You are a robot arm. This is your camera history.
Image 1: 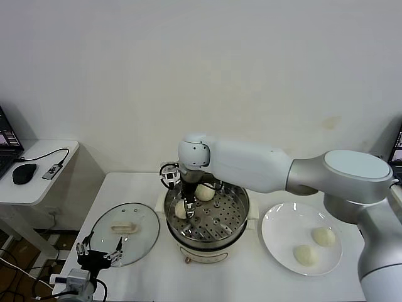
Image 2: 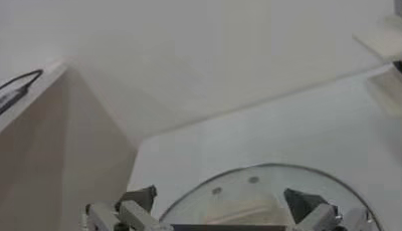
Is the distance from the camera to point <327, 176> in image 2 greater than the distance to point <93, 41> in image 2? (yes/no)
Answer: no
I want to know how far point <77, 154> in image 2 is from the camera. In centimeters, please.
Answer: 74.7 centimetres
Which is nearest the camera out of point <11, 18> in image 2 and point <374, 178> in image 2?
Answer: point <374, 178> in image 2
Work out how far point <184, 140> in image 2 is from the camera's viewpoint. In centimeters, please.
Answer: 64.3 centimetres
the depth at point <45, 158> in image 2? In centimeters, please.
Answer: 75.3 centimetres
